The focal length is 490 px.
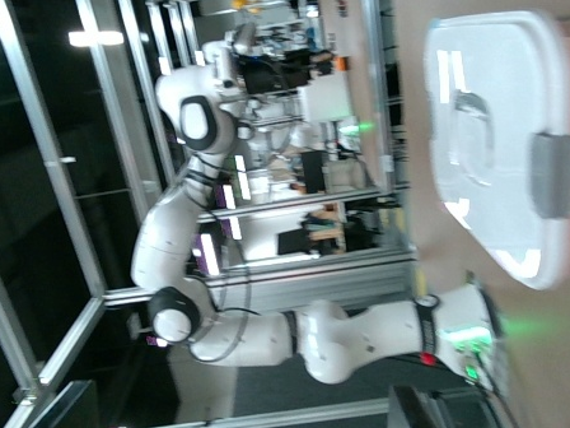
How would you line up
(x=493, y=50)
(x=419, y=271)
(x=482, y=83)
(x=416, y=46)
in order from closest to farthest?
1. (x=493, y=50)
2. (x=482, y=83)
3. (x=416, y=46)
4. (x=419, y=271)

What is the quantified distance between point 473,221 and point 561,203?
159mm

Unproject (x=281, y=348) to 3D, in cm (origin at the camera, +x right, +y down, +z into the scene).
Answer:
(-0.7, 27.4, 100.2)

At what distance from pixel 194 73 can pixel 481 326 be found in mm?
722

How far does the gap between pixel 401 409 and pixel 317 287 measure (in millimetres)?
1697

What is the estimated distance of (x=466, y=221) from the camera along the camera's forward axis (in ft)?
1.853

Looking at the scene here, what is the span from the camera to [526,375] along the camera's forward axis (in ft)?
2.835

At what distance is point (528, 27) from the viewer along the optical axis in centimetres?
35.8

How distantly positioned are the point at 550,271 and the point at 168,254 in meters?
0.714

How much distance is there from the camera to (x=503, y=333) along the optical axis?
3.083 feet

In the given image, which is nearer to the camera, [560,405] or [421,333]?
[560,405]

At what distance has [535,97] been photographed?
0.362 m

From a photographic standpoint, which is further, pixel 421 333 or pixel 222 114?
pixel 421 333

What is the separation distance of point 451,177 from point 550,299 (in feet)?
0.959

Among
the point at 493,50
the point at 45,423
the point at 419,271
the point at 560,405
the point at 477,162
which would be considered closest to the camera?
the point at 45,423

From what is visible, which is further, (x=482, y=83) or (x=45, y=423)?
(x=482, y=83)

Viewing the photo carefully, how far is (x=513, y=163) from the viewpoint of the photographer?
41.9 centimetres

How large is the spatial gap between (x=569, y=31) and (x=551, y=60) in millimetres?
34

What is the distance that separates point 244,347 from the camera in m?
0.998

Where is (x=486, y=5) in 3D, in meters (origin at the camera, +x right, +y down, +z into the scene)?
(0.331, -0.341, 0.806)

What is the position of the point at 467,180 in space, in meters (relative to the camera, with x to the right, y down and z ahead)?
(0.199, -0.037, 0.538)

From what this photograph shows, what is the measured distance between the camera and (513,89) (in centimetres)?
39.4

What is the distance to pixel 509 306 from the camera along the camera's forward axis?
899 millimetres
